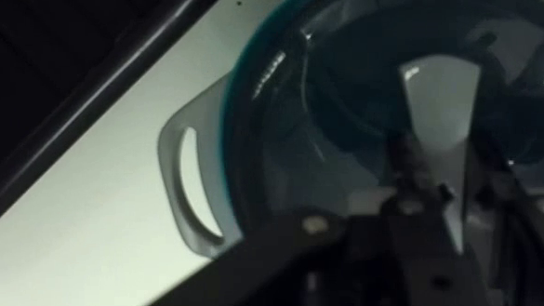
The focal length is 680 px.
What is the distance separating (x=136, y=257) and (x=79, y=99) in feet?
0.284

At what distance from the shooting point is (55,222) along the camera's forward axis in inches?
12.43

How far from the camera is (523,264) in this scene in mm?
123

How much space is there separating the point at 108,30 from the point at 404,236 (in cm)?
19.0

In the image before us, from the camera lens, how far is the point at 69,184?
12.07 inches

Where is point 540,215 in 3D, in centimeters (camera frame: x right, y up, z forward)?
(4.9, -1.1, 12.3)

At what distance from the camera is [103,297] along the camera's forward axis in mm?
327

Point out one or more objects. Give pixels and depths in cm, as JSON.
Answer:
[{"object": "lid", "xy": [354, 34], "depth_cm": 17.6}, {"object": "grey knob", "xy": [443, 93], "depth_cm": 16.9}]

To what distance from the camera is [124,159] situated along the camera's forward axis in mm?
296

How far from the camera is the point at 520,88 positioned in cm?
17.3

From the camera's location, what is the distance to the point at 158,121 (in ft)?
0.938

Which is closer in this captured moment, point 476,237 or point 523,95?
point 476,237

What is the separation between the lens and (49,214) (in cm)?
31.5

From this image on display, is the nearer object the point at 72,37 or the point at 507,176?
the point at 507,176

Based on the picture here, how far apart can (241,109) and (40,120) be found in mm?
140

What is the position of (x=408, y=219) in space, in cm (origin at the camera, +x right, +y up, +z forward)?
(2.5, -1.2, 12.3)

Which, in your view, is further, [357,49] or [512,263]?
[357,49]

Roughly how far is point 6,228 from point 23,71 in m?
0.078
